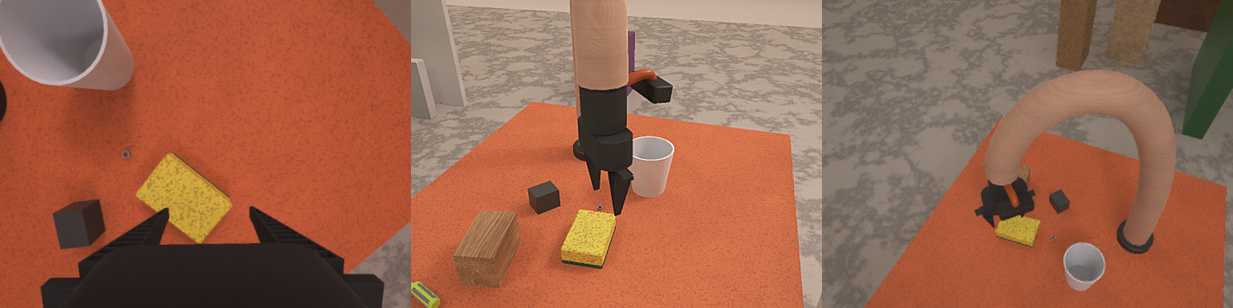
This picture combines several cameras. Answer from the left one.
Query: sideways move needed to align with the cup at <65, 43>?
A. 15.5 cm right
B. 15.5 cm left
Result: B. 15.5 cm left
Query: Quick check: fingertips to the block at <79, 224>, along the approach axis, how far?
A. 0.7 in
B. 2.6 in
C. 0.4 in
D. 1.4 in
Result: B. 2.6 in
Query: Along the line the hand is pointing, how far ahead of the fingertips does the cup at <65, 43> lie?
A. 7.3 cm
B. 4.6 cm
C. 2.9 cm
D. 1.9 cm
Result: A. 7.3 cm
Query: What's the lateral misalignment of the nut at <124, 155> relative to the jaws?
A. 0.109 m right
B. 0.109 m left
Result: B. 0.109 m left
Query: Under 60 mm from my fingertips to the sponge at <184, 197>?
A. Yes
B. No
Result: B. No
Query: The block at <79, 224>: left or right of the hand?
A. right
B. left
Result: B. left
